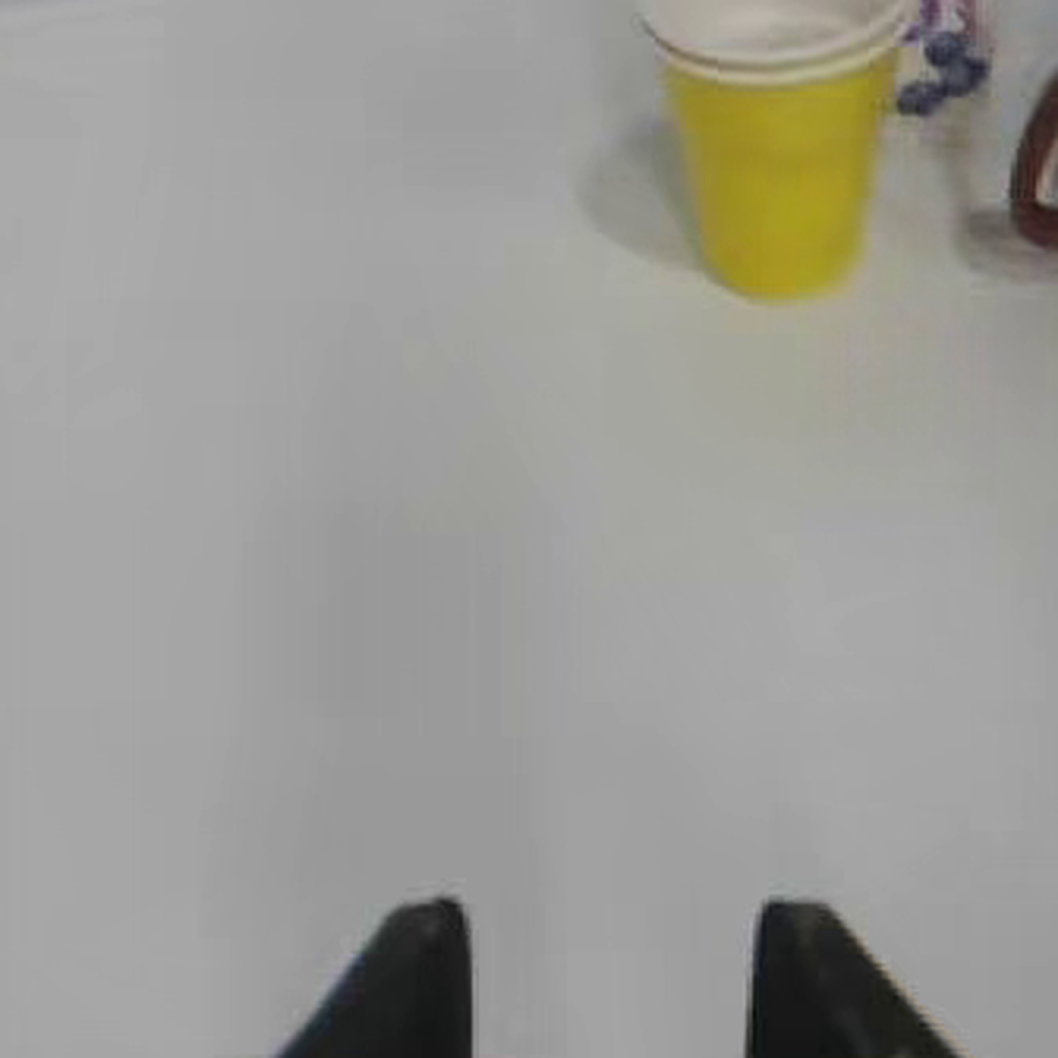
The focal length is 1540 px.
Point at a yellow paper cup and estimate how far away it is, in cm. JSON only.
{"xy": [779, 14], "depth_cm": 42.8}
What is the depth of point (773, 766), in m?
0.34
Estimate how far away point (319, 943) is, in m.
0.33
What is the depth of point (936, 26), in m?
0.45
